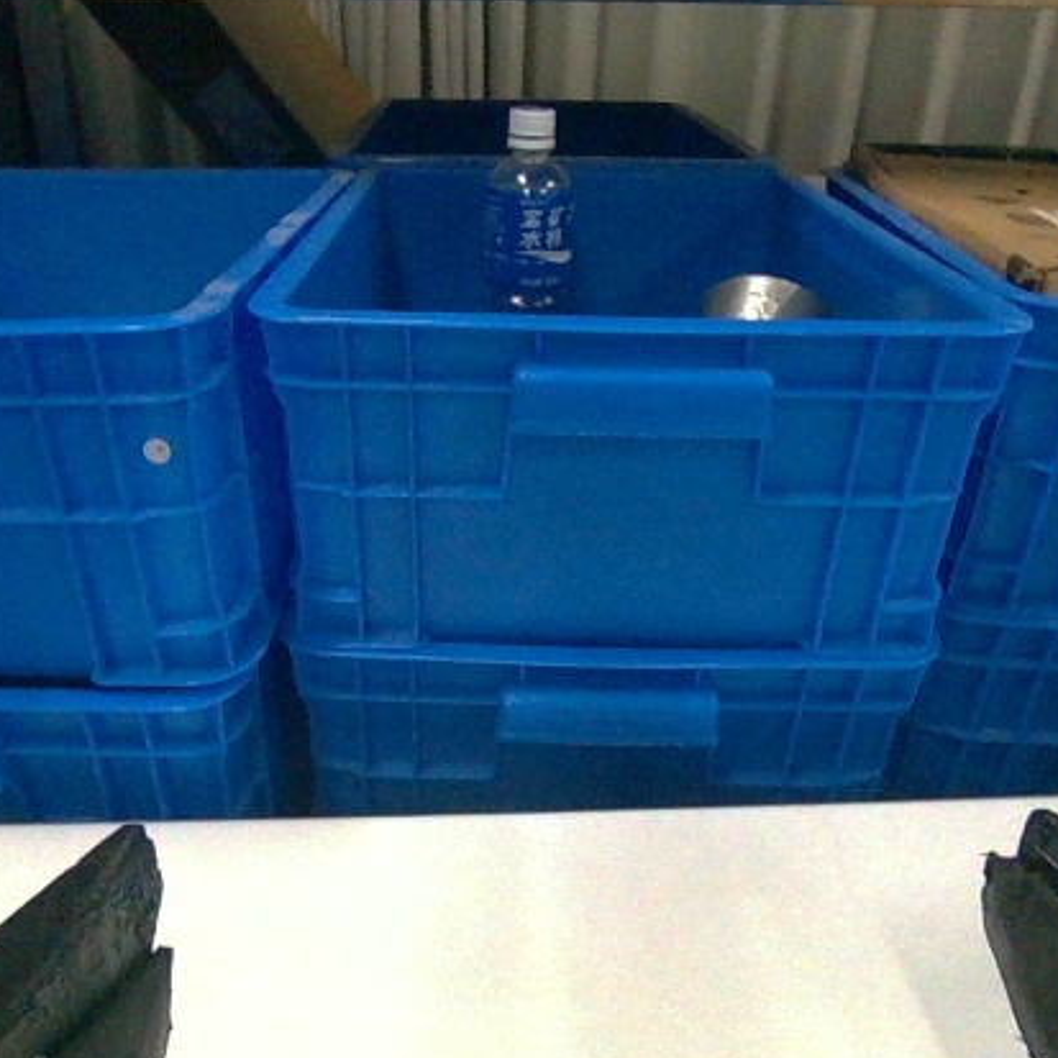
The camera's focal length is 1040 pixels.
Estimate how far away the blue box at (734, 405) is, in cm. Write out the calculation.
True size ≈ 29.3 cm
Edges: (281, 400), (991, 408)
Size in pixels = √((991 - 281)² + (408 - 400)²) = 710 px
Distance from the camera = focal length · true size / size in pixels = 1040 · 29.3 / 710 = 42.9 cm
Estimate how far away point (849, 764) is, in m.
0.52
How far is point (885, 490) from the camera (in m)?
0.44
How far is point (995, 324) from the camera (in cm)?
41.3
